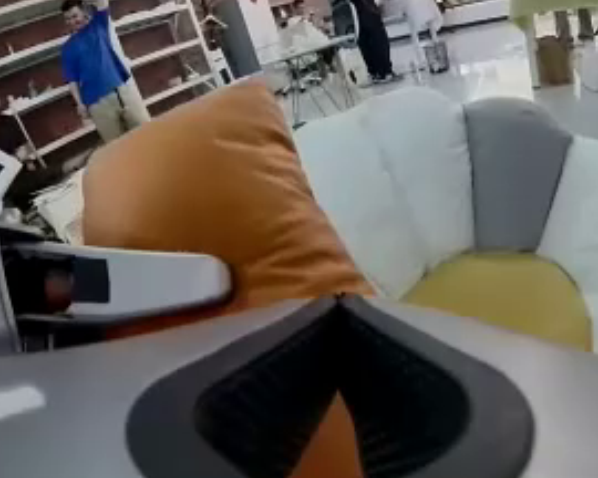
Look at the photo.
Query: What's the camera-distance offset of the surface at column 189, row 23 beyond the surface at column 588, row 63, in feet? Reply in plain English.
Result: The additional distance from the camera to the surface at column 189, row 23, beyond the surface at column 588, row 63, is 7.0 ft.
Query: Farther one, the surface at column 563, row 255 or the surface at column 233, row 43? Reply in plain English.
Result: Between the surface at column 563, row 255 and the surface at column 233, row 43, the more distant from the lens is the surface at column 233, row 43.
Query: From the camera, how far is the surface at column 368, row 43, in feet? Reply in plain English.
Result: The surface at column 368, row 43 is at a depth of 9.0 ft.
Query: Quick one: depth of the surface at column 481, row 65, in feet? Reply in plain English.
Result: The distance from the camera to the surface at column 481, row 65 comes out to 8.1 ft.
